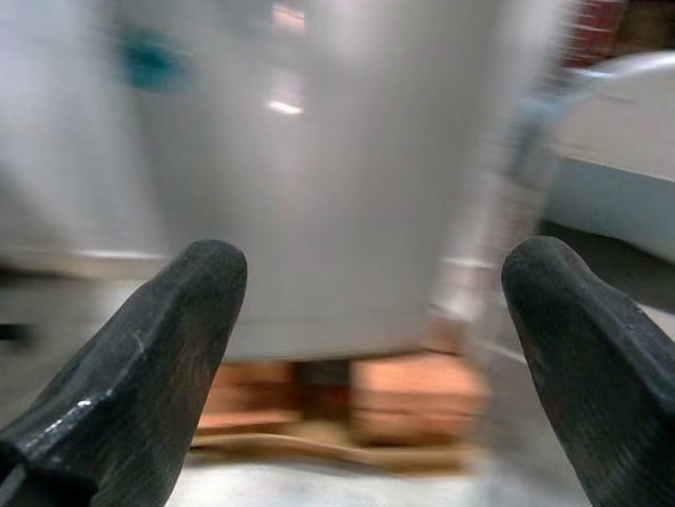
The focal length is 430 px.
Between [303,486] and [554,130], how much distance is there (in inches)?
28.62

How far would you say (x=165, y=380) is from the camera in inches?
2.64

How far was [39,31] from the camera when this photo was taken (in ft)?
2.803

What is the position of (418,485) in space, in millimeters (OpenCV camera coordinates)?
(152, 445, 801)

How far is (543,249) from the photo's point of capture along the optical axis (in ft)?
0.312

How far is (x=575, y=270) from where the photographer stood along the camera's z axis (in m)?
0.084

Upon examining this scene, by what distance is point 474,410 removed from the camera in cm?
78.9

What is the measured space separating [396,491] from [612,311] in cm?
84.6

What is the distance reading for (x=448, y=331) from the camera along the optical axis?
806 millimetres

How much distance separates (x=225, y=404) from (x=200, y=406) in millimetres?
818

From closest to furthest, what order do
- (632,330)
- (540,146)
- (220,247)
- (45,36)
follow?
(632,330)
(220,247)
(540,146)
(45,36)

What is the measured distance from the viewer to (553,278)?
0.085 meters

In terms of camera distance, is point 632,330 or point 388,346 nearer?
point 632,330

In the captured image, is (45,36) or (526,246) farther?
(45,36)

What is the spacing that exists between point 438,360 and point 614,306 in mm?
780

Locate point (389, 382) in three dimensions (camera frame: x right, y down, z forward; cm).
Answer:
(9.4, 24.1, 76.8)

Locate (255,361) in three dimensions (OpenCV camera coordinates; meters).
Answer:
(-0.144, 0.201, 0.756)

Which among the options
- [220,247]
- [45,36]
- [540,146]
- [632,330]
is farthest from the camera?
[45,36]

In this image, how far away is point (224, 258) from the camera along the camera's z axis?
0.095m

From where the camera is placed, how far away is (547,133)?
60.8cm

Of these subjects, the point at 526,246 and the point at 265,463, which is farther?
the point at 265,463

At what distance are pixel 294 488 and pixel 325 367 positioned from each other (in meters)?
0.267

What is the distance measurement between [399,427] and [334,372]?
220 mm
